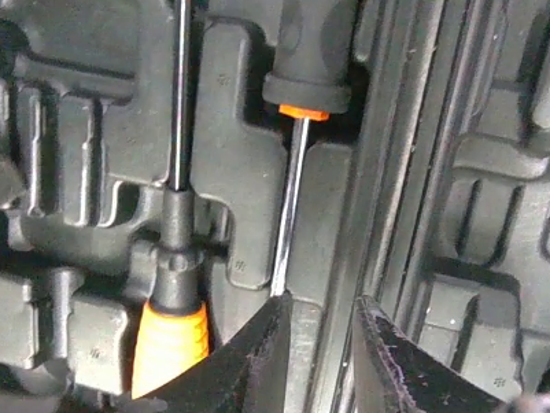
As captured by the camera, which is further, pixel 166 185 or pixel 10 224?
pixel 10 224

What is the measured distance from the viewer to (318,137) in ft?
0.516

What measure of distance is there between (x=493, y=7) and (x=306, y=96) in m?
0.052

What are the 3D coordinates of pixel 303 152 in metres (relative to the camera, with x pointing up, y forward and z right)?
(0.015, 0.158, 0.009)

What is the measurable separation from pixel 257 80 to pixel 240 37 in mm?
12

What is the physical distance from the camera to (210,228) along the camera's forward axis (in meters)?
0.177

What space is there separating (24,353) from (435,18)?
183mm

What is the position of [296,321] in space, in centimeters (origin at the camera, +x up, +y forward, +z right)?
(-3.8, 17.4, 0.7)

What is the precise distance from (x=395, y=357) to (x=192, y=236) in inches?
3.81

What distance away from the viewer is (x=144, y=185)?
175mm

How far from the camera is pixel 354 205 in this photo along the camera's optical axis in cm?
15.5

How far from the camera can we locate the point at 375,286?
16.0 cm

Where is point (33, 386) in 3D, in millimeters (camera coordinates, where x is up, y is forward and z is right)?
(-73, 221, -97)

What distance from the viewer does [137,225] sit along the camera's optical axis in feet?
0.642

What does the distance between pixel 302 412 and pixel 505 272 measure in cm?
8.2

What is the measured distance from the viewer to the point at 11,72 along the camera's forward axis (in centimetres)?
18.1

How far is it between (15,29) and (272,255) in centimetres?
11.2

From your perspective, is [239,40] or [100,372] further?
[100,372]

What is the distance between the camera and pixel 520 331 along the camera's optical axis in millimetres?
151

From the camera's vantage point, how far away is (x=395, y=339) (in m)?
0.104

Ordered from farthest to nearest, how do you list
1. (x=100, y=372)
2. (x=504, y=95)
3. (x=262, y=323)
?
(x=100, y=372)
(x=504, y=95)
(x=262, y=323)

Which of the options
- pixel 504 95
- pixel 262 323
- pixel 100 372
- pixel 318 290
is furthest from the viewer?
pixel 100 372

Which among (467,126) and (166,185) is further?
(166,185)
